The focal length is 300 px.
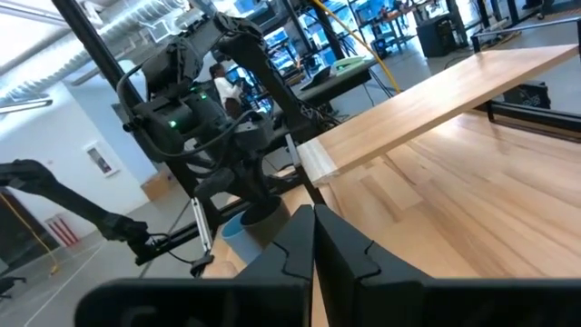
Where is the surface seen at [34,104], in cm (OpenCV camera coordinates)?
(-339.0, -80.1, 389.7)

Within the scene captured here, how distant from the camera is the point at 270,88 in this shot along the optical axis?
27.81 inches

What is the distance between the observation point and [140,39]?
395.3 cm

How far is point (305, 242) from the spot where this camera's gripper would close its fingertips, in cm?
3.6

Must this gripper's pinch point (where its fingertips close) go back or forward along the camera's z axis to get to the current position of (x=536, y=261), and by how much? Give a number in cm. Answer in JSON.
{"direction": "forward", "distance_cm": 20.6}

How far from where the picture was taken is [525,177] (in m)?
0.432

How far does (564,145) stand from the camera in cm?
45.2

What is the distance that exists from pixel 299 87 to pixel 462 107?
1.077m

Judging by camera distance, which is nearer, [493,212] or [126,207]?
[493,212]

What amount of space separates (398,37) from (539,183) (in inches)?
171.84

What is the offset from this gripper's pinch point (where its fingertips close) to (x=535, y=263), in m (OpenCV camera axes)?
(0.257, 0.089, 0.204)

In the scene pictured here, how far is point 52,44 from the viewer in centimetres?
359.0

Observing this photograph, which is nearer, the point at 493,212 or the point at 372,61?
the point at 493,212

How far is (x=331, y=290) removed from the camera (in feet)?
0.257

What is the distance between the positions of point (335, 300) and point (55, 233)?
564.0 cm

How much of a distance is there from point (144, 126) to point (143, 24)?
414.3cm

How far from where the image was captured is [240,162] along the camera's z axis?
0.449 meters

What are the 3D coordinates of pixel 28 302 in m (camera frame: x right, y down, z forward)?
(-3.037, 1.624, 3.414)

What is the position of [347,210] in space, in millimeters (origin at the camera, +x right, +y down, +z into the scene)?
(121, 92, 594)

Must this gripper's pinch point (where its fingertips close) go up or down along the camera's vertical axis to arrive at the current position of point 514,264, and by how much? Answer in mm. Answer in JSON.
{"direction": "down", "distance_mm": 93}

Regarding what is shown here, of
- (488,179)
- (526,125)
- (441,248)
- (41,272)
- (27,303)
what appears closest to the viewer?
(441,248)

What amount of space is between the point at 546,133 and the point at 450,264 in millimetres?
327

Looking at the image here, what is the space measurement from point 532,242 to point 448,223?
10.1cm

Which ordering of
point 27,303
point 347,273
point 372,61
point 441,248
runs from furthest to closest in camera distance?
point 27,303, point 372,61, point 441,248, point 347,273

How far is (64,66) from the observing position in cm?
368.2

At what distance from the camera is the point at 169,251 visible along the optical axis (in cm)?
88.2

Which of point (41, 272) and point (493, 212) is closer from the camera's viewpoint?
point (493, 212)
